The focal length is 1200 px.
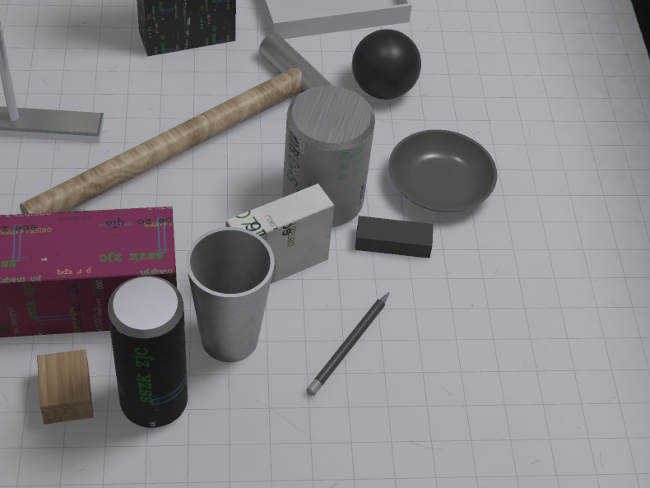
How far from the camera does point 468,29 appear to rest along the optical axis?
48.90 inches

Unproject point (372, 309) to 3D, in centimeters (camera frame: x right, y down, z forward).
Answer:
(4.0, 5.4, 100.6)

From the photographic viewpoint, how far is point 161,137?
42.74 inches

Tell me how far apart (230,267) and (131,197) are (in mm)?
166

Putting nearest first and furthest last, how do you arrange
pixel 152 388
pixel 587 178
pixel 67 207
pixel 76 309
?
pixel 152 388, pixel 76 309, pixel 67 207, pixel 587 178

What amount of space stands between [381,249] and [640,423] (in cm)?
26.1

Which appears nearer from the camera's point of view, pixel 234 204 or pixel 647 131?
pixel 234 204

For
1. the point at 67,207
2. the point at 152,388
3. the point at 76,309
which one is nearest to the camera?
the point at 152,388

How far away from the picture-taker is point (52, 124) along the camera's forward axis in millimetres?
1105

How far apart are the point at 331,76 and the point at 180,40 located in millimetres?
153

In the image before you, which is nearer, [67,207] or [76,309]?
[76,309]

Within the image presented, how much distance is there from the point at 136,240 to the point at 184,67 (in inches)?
11.28

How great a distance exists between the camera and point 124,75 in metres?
1.167

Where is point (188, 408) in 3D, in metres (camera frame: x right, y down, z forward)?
(-0.107, 0.129, 0.945)

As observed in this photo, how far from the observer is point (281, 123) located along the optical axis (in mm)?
1141

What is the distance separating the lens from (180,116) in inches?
44.82

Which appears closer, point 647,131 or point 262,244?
point 262,244

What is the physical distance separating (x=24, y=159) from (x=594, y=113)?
1.796 feet

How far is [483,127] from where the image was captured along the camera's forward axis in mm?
1156

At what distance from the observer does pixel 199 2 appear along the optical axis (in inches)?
45.35

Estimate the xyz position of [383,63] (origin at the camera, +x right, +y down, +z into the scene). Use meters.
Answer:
(0.054, -0.168, 1.120)

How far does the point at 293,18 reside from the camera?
1230 mm

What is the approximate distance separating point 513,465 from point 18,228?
430 millimetres
